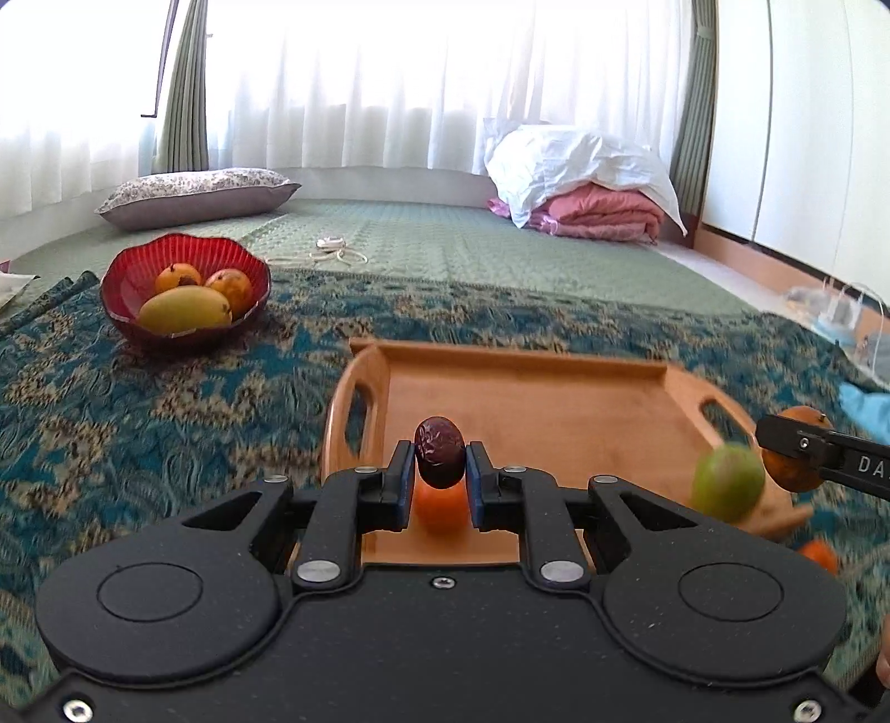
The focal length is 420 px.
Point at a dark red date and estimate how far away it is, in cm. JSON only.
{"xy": [440, 451], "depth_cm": 14.3}
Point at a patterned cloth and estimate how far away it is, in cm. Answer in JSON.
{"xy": [139, 401], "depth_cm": 30.3}
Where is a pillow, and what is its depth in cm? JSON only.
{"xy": [195, 189], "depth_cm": 105.0}
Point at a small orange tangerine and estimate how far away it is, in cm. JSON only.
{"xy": [441, 509], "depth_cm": 22.1}
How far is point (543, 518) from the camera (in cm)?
7.8
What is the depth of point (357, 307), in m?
0.534
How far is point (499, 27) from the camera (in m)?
1.305
